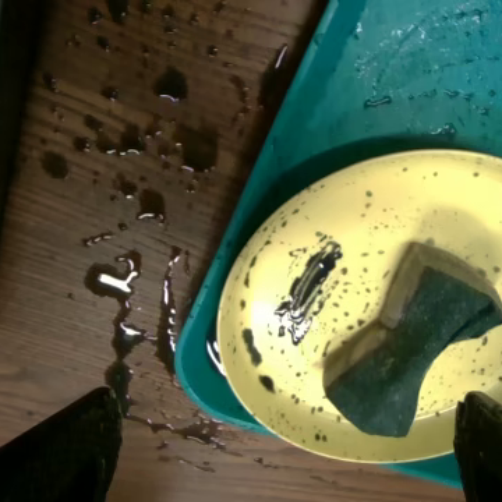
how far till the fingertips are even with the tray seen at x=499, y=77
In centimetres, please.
approximately 12.6 cm
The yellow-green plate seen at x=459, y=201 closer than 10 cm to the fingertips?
no
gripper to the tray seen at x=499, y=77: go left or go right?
right
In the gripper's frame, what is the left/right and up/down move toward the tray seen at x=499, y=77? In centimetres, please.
right: 8.7 cm, up: 5.6 cm
